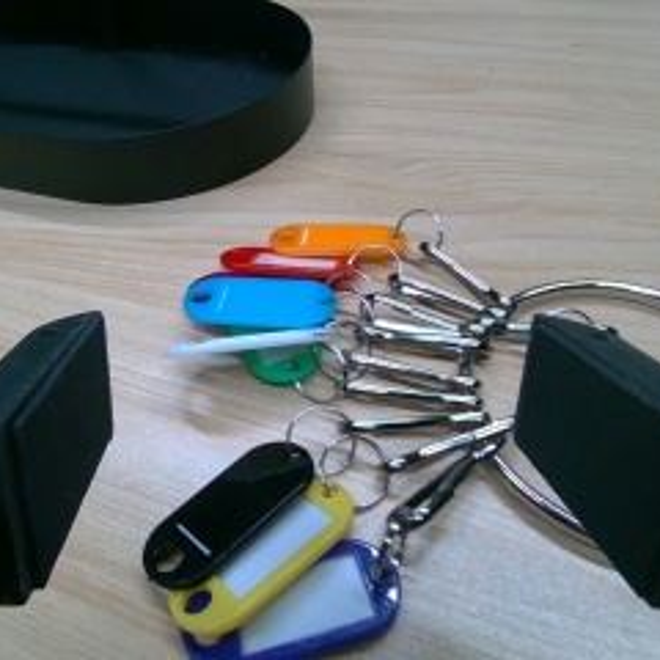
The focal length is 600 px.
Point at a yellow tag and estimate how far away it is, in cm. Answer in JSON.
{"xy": [213, 609], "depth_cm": 12.4}
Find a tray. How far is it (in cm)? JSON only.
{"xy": [103, 103], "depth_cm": 30.8}
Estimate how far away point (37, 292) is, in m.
0.211
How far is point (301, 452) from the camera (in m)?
0.151
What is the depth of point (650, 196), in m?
0.217
